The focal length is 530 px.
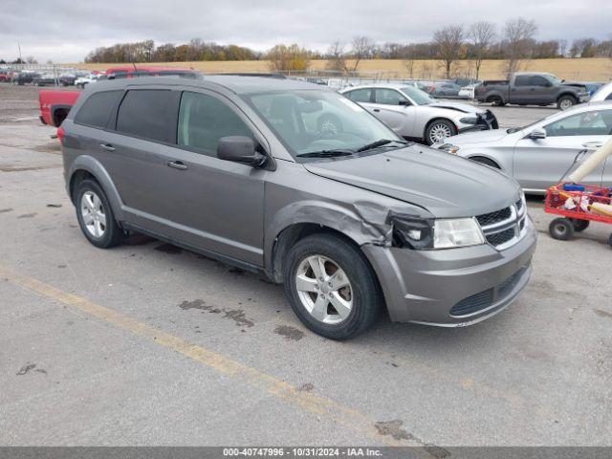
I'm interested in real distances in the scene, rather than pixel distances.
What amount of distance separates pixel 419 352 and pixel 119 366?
2008 millimetres

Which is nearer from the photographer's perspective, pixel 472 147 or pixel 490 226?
pixel 490 226

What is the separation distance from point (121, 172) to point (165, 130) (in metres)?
0.75

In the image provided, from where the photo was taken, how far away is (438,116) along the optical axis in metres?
13.0

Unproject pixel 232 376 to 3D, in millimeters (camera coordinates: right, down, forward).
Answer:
(-460, 923, 3309)

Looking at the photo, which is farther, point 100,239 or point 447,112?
point 447,112

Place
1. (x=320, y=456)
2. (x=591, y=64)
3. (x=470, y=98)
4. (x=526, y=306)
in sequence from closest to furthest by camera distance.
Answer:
(x=320, y=456) < (x=526, y=306) < (x=470, y=98) < (x=591, y=64)

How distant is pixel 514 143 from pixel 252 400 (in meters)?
6.18

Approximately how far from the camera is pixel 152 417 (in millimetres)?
2898

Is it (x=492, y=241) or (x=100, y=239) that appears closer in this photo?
(x=492, y=241)

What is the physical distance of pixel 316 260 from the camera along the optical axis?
3.70 meters

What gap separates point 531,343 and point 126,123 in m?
4.06

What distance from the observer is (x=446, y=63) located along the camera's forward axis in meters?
73.3

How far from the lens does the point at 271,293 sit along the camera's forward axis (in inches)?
181

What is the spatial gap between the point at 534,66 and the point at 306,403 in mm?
82730

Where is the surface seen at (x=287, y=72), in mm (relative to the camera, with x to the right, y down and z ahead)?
(-1621, -13678, 45750)

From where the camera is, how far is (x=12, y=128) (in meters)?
18.4

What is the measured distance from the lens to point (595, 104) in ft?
24.4

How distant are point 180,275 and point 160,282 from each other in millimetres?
225

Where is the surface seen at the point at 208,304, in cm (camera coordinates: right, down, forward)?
(-80, 62, 434)

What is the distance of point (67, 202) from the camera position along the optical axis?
25.7 feet

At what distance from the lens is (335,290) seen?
3.64 meters

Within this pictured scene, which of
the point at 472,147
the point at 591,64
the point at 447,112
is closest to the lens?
the point at 472,147
